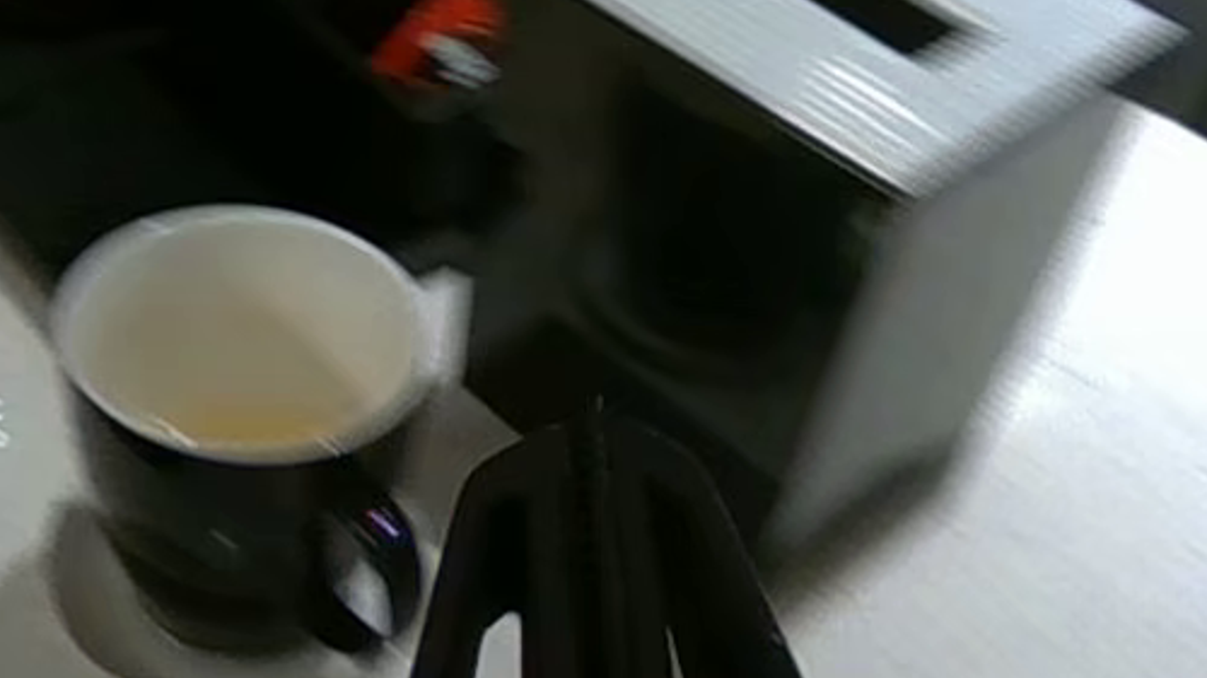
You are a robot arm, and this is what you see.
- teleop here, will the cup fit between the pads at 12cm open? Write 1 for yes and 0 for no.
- 1
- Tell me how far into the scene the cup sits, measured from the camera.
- 41.2cm.
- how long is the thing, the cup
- 11.9cm.
